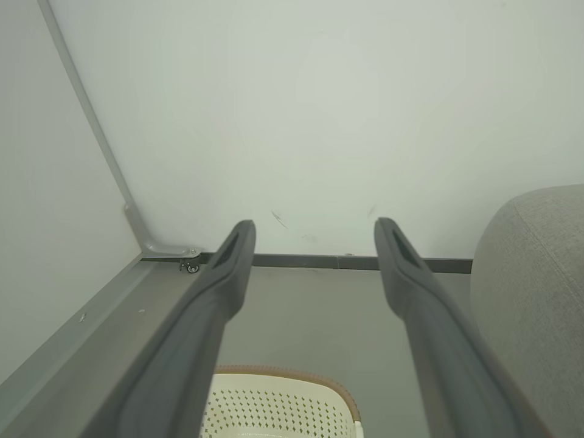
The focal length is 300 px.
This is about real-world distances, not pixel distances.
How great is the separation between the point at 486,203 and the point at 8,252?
1.118 metres

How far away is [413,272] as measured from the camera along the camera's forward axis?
0.085 meters

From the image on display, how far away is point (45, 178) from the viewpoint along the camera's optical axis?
0.786 m

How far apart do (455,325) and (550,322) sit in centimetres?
36.3

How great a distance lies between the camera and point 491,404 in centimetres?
5.3

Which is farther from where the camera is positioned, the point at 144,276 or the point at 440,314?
the point at 144,276

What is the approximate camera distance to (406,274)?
8.6cm

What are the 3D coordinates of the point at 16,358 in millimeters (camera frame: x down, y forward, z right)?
(325, 680, -642)

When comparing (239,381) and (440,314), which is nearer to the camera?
(440,314)

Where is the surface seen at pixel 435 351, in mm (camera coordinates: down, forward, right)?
(30, 66, 33)

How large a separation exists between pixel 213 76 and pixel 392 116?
430 mm

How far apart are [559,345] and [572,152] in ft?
1.660

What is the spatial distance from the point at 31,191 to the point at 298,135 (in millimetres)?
668

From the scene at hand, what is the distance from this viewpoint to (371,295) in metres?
0.814

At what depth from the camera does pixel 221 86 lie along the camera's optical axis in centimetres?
76.0

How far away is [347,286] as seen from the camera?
86.4 cm

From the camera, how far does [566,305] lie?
304mm

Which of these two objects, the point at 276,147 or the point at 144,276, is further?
the point at 144,276

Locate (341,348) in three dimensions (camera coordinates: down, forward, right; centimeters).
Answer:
(30.3, 68.7, 11.9)

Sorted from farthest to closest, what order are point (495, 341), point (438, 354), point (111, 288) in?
point (111, 288), point (495, 341), point (438, 354)

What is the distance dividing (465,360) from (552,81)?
72.9 centimetres

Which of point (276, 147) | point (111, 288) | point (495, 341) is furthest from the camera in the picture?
point (111, 288)

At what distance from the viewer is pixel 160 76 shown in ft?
2.599
